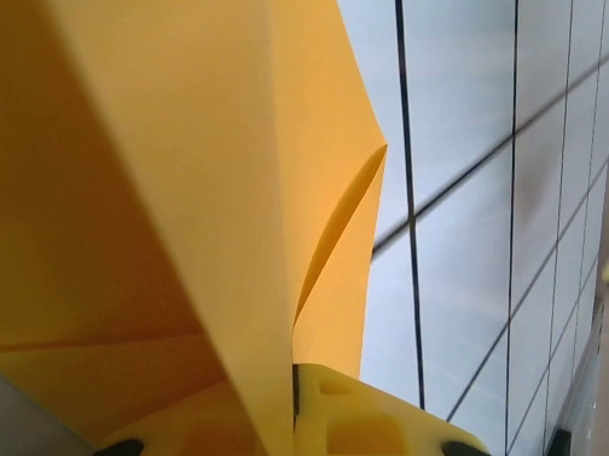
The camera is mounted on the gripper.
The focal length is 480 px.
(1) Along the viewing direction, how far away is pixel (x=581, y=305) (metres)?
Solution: approximately 0.45 m
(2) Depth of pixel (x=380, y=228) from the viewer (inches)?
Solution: approximately 5 in
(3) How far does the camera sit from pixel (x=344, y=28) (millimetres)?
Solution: approximately 104 mm
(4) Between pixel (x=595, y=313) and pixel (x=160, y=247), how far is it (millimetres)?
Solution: approximately 612 mm
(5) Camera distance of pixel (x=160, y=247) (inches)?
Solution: approximately 3 in
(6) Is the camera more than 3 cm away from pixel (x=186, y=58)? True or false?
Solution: true
